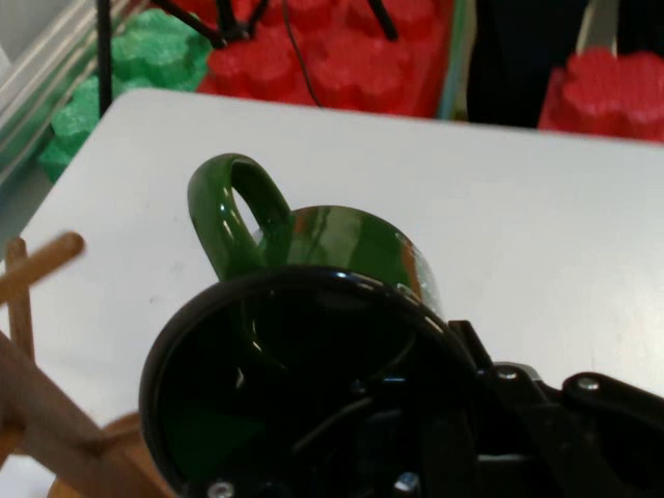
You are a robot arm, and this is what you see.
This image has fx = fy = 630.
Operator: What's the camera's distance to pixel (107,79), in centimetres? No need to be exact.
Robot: Pixel (107,79) sits about 71 centimetres away.
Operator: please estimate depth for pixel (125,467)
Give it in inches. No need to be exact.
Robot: Around 13 inches.
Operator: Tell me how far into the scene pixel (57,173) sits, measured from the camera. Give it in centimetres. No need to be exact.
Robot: 79 centimetres, roughly.
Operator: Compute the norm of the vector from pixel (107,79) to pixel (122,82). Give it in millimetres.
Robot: Straight line: 119 millimetres.
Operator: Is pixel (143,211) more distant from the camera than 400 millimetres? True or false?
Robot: True
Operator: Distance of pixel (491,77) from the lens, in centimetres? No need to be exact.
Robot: 81 centimetres, roughly.
